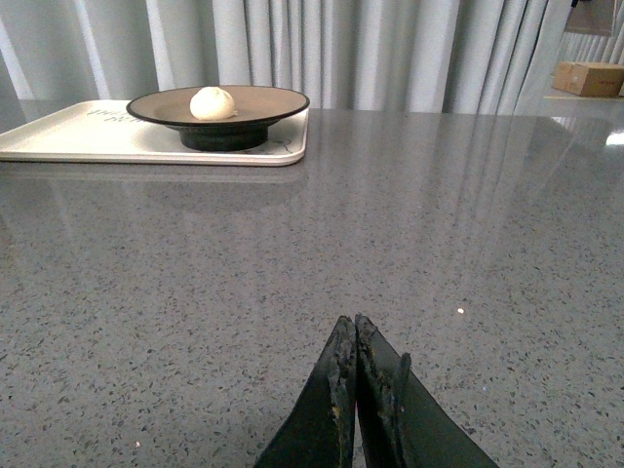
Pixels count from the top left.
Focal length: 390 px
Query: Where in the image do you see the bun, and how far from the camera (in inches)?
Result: [212, 102], 18.9 inches
